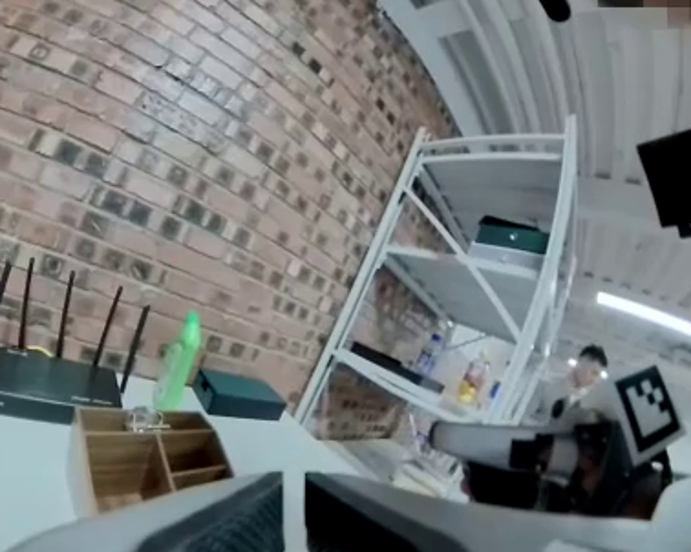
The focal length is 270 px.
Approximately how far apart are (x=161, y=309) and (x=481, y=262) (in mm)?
884

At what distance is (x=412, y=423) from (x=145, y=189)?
169.7 centimetres

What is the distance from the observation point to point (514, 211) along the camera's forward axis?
1.142m

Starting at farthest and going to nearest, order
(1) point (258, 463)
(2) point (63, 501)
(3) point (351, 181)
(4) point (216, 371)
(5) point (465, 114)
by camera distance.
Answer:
(5) point (465, 114) > (3) point (351, 181) > (4) point (216, 371) > (1) point (258, 463) > (2) point (63, 501)

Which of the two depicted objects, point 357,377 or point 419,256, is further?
point 357,377

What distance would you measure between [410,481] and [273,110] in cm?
117.1

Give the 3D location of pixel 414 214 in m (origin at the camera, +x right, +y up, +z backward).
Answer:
(0.303, 0.272, -1.264)

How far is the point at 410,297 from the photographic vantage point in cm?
135.5

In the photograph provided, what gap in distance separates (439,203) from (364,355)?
2.635ft

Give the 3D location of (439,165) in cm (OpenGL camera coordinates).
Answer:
(37.7, 44.0, -111.1)

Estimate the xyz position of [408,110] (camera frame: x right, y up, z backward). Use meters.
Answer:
(0.281, 0.693, -1.140)

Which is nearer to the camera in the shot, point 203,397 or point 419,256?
point 203,397

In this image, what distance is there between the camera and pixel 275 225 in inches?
30.68

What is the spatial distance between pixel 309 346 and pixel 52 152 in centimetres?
91.0

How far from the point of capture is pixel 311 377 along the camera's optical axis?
92.7cm

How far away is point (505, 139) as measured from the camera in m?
0.892

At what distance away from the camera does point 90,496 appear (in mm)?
125

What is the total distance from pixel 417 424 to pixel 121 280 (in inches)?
65.59

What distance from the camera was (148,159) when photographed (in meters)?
0.517

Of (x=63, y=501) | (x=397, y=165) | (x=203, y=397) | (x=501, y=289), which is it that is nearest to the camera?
(x=63, y=501)

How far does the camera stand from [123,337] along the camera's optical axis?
503 mm

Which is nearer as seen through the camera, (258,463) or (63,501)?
(63,501)

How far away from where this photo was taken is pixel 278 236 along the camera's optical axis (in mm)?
792
